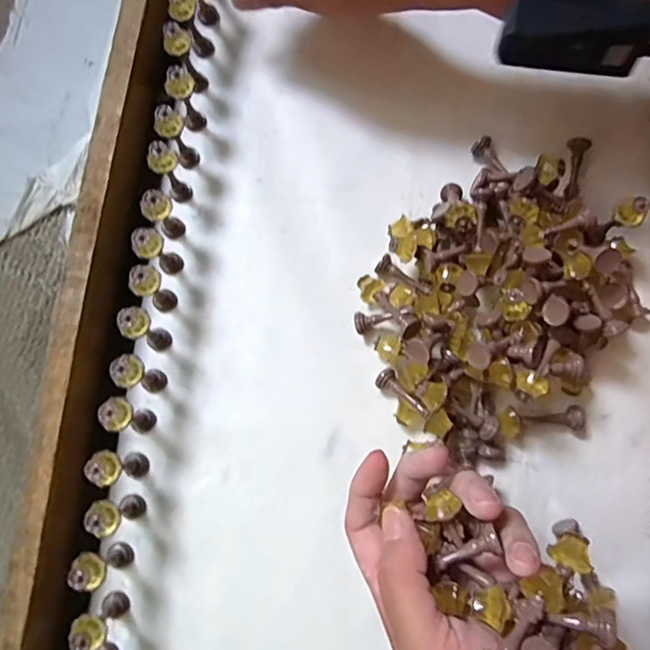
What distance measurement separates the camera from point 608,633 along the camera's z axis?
198 mm

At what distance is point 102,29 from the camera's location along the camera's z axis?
396mm

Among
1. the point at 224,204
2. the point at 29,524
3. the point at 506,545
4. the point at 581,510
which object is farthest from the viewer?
the point at 224,204

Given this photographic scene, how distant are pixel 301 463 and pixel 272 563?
0.061 meters

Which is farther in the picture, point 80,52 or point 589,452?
point 80,52

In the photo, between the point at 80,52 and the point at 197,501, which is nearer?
the point at 197,501

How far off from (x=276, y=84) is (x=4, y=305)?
0.252 m

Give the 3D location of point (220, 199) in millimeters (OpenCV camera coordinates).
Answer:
(-74, -89, 358)

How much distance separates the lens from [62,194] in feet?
1.216

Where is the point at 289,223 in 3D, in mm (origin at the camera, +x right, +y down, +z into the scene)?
(-25, -72, 356)

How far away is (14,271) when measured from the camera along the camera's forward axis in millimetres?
362

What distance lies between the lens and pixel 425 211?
351 millimetres

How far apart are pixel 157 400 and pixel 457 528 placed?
0.202m

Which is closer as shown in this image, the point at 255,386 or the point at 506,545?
the point at 506,545

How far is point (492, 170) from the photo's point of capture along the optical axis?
34.9 centimetres

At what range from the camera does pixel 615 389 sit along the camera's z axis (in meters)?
0.325

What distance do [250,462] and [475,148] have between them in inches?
10.28

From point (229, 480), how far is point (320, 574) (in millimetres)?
79

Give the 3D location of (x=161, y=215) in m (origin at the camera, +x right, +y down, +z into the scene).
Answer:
(-0.101, -0.068, 0.312)

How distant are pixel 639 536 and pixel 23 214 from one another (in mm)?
465

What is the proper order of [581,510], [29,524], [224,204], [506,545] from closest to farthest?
[506,545] < [29,524] < [581,510] < [224,204]

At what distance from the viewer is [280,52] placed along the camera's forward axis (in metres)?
0.376

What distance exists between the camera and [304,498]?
1.030 feet
